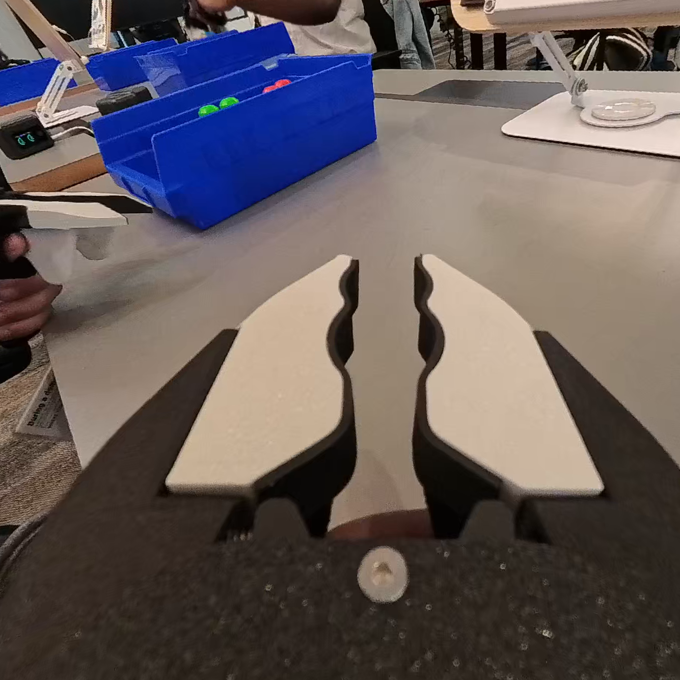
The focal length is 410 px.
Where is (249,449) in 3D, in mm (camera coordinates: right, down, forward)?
(-14, 17, 73)

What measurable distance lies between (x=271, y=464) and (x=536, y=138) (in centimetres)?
47.3

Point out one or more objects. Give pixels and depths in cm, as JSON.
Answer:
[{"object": "white instruction stand", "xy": [635, 119], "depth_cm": 36.8}]

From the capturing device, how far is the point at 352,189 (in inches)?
17.02

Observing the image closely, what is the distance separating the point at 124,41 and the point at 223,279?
419.5 centimetres

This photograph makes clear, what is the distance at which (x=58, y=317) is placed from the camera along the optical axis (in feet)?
1.254

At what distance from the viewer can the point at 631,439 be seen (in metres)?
0.067

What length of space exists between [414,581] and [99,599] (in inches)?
1.52

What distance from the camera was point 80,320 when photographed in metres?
0.368

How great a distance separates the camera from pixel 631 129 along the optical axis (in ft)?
1.200

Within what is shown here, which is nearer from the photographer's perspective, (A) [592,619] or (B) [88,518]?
(A) [592,619]

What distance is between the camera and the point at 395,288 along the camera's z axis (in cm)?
29.1

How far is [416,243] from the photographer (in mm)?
326

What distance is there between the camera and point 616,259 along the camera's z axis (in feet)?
0.817

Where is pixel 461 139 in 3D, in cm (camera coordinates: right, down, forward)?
(15.0, -24.8, 46.1)

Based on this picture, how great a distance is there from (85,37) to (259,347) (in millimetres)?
4260
